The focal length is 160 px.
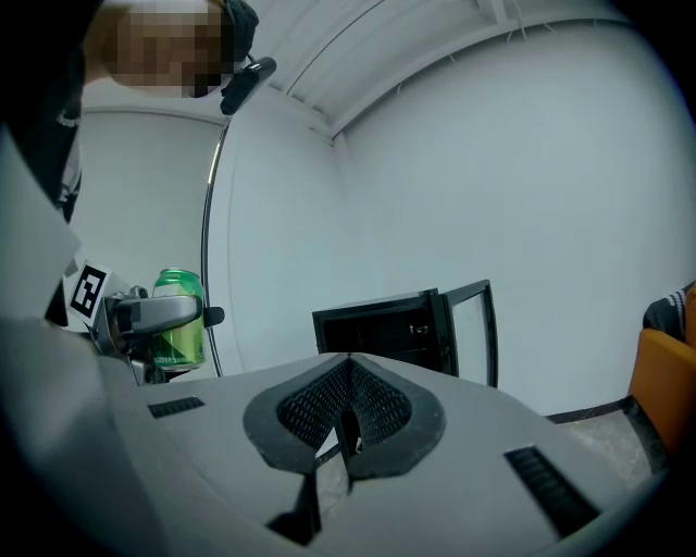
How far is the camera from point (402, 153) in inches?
41.78

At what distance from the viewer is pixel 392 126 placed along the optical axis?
108.8cm

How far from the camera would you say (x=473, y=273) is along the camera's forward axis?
82.7cm

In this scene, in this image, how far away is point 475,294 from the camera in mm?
475

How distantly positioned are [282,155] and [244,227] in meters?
0.692

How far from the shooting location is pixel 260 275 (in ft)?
2.528

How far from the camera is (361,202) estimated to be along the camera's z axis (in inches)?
51.99

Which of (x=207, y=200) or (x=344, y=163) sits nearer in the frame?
(x=207, y=200)

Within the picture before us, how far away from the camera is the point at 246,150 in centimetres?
79.7

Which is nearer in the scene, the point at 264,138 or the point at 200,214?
the point at 200,214

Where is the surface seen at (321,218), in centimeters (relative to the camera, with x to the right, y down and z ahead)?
(-20.7, -42.0, 115.1)

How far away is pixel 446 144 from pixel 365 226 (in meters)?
0.854

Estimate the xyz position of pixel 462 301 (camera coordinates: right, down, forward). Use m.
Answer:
(0.328, 0.076, 0.420)

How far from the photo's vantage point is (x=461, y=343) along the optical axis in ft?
1.311

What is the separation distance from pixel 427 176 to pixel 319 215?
81.3cm

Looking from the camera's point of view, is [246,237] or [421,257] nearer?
[246,237]

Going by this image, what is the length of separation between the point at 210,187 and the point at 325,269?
95.4cm
